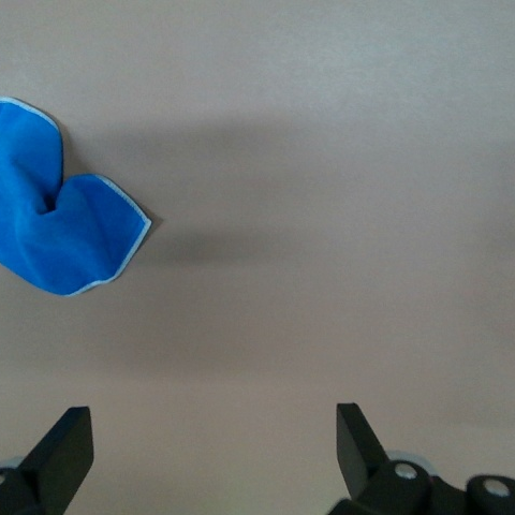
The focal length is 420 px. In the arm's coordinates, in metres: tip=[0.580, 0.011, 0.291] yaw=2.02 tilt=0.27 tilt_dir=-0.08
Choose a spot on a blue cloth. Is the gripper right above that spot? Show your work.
Blue cloth: pixel (68, 236)
Where the gripper would land: (269, 220)
Offset right in the image ~ -0.202 m
Offset up in the image ~ -0.009 m
Image right, in the arm's axes = (cos(yaw), sin(yaw)) = (cos(2.02), sin(2.02)) = (-0.434, 0.901)
Image up, in the arm's axes = (-sin(yaw), cos(yaw)) = (-0.901, -0.434)
Move = offset right * image right + offset up * image up = -0.202 * (-0.434, 0.901) + (-0.009) * (-0.901, -0.434) = (0.096, -0.178) m
Goal = tip + move = (0.580, 0.011) + (0.096, -0.178) = (0.676, -0.167) m
Length of the move = sqrt(0.096**2 + (-0.178)**2) = 0.202 m
Lined up (within 0.02 m)? 0.202 >= 0.02, so no
